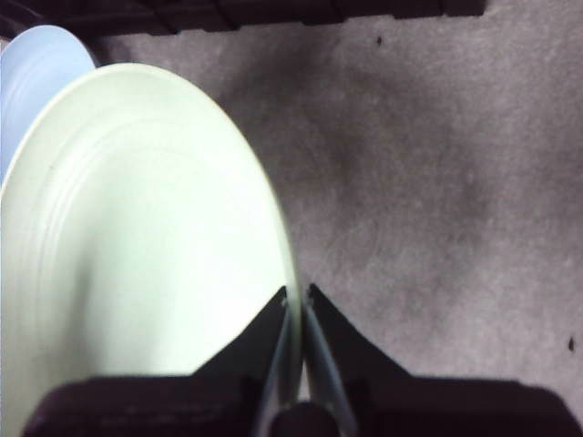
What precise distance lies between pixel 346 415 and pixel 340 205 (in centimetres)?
15.9

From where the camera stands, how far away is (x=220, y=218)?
15.3 centimetres

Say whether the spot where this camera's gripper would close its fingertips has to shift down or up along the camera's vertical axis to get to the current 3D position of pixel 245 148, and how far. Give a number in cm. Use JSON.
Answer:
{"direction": "up", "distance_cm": 4.9}

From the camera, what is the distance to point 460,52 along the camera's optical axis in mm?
197

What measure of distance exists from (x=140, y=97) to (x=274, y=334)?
11.4 cm

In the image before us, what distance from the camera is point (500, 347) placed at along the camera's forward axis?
18.5 centimetres

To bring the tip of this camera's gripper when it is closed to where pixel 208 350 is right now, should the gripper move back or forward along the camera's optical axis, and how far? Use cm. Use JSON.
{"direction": "forward", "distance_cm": 2.5}

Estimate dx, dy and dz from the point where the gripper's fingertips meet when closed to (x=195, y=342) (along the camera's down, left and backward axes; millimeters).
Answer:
(24, 41, -29)

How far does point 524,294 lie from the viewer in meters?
0.182

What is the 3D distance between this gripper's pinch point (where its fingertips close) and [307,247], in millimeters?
101

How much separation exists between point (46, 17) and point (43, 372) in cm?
26.3

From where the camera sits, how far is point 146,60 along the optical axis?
0.301 metres

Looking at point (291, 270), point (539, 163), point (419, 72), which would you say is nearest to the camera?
point (291, 270)

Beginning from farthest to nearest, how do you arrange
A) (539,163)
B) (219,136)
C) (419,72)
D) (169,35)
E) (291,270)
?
(169,35)
(419,72)
(539,163)
(219,136)
(291,270)

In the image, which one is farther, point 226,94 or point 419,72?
point 226,94

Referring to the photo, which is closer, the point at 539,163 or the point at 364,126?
the point at 539,163

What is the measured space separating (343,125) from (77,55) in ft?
0.732

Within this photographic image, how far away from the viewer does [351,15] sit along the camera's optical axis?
22.2cm

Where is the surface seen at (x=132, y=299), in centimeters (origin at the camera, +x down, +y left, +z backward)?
(3.7, 7.4, -18.4)

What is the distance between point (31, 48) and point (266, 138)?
0.237m

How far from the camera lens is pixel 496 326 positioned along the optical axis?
0.611ft

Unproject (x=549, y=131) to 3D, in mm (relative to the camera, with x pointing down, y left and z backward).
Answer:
(-37, -109, -179)

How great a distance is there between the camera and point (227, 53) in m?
0.266

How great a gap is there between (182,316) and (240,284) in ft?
0.116

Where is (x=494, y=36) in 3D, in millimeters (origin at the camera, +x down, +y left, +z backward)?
(-83, -90, -191)

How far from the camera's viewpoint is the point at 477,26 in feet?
0.636
